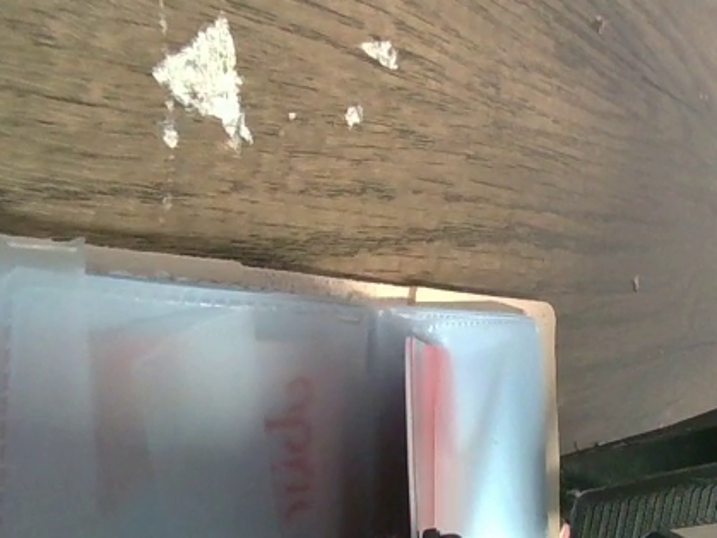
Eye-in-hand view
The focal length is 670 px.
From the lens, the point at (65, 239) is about 8 cm away.
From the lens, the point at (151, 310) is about 8 cm away.
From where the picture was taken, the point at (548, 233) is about 18 cm away.
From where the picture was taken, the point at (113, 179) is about 9 cm away.
